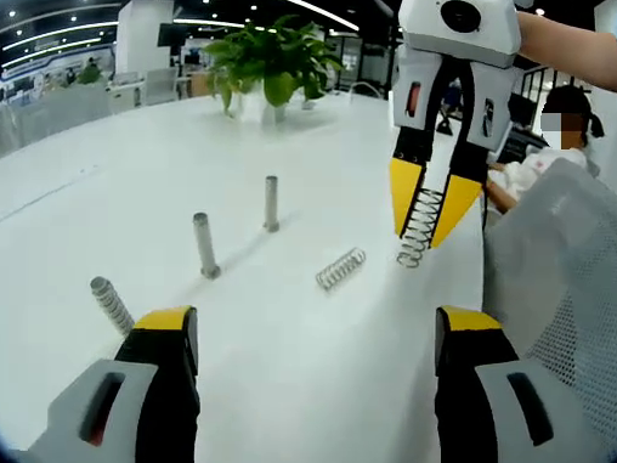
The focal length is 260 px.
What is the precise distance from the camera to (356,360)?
163mm

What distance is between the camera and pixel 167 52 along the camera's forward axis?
11.979ft

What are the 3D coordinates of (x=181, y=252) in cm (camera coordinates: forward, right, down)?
(23.0, -12.4, 2.3)

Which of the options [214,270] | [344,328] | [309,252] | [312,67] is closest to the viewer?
[344,328]

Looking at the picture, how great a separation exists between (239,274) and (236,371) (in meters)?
0.092

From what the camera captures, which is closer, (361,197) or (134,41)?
(361,197)

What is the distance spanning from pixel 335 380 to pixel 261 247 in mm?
147

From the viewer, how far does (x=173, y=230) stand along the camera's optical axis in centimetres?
25.4

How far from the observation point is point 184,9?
3.375 meters

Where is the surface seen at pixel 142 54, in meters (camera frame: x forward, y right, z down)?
(3.254, -3.224, -3.250)

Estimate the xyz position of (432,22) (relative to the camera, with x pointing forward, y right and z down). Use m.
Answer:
(0.096, 0.071, -0.115)

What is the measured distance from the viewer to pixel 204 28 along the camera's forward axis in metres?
4.055

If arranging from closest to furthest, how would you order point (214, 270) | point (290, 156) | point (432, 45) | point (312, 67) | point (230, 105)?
point (432, 45) → point (214, 270) → point (290, 156) → point (312, 67) → point (230, 105)

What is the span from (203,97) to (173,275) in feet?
3.757

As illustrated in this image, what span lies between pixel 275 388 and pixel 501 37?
0.812ft

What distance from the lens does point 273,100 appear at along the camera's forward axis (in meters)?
0.550

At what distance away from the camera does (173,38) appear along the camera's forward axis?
2.544m

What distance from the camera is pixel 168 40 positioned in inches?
98.87

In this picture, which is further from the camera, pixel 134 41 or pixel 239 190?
pixel 134 41

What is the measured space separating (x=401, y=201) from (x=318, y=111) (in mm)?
857

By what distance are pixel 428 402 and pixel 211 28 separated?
654.5 cm

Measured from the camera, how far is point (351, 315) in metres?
0.195

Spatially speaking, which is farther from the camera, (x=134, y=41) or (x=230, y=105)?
(x=134, y=41)
